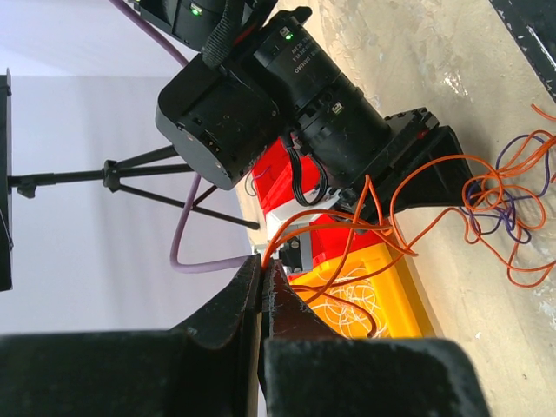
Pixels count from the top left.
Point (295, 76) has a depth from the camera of 21.6 centimetres.
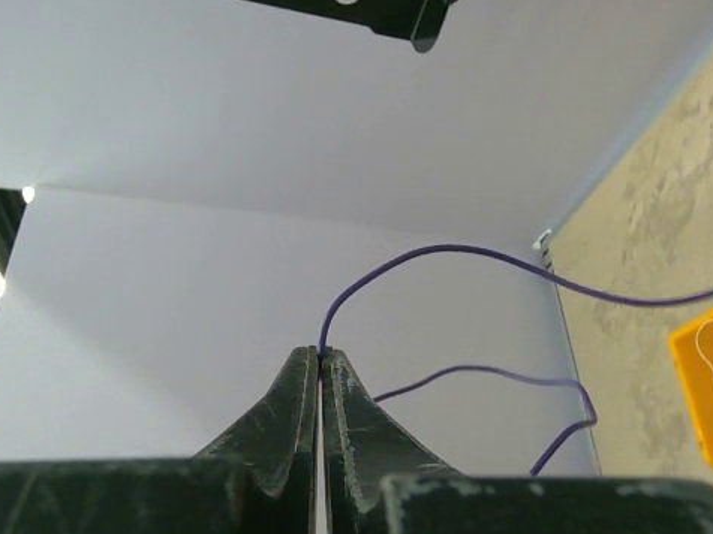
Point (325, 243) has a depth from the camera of 107.1 centimetres.
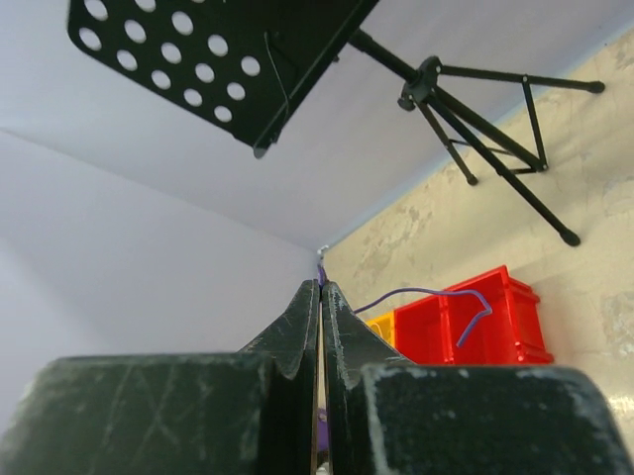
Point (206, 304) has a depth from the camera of 103.1 centimetres.
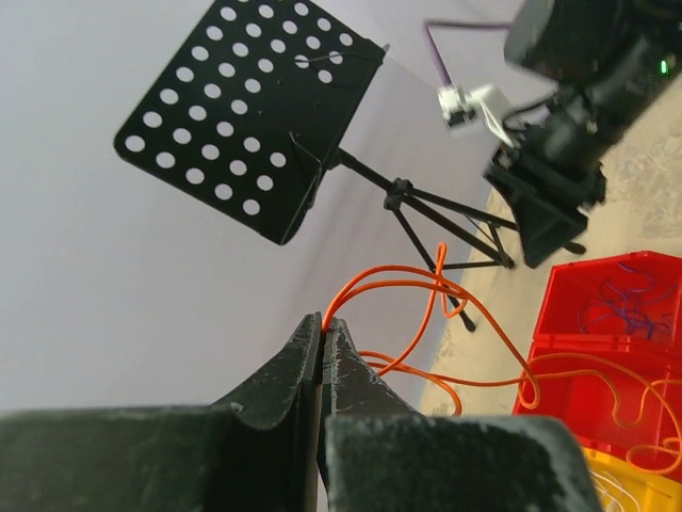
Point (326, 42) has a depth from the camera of 68.0 centimetres.
